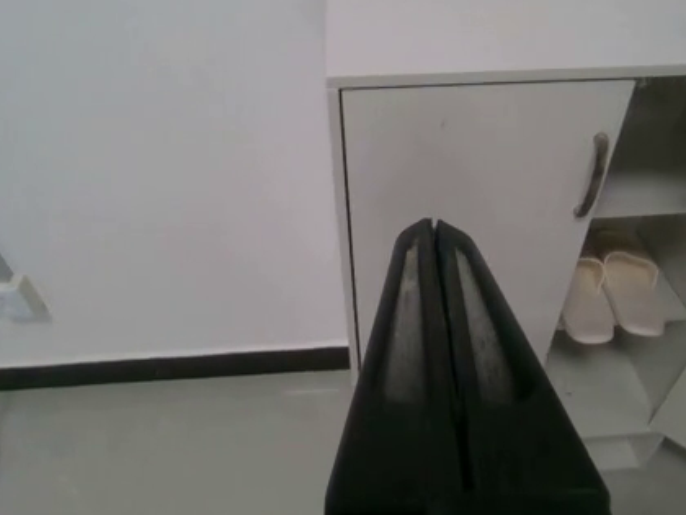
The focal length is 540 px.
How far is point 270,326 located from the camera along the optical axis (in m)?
1.026

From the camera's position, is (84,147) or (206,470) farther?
(206,470)

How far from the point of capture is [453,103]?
41.8cm

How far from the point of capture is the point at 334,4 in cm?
53.1

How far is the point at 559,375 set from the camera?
906mm

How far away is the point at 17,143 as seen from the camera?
754mm

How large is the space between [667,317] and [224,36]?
2.319 feet

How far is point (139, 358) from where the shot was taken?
3.515 feet

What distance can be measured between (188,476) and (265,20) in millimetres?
768

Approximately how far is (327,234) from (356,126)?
448mm

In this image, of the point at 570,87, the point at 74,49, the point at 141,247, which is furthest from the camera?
the point at 141,247

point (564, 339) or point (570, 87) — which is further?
point (564, 339)

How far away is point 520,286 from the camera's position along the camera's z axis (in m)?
0.571

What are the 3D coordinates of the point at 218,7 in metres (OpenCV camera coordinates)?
(-0.143, -0.291, 0.642)

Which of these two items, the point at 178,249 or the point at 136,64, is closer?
the point at 136,64

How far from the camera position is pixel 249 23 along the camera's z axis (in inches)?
25.73

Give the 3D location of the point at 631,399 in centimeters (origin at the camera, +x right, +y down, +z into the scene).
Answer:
(49.1, 24.2, 86.9)

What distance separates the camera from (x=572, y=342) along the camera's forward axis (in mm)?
949

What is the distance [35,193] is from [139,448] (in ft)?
1.628

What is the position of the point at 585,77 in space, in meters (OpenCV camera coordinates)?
(0.190, -0.141, 0.404)

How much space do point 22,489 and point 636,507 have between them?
1.079m

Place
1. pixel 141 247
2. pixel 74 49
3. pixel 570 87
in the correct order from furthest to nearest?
1. pixel 141 247
2. pixel 74 49
3. pixel 570 87

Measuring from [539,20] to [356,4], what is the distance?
17.4 centimetres
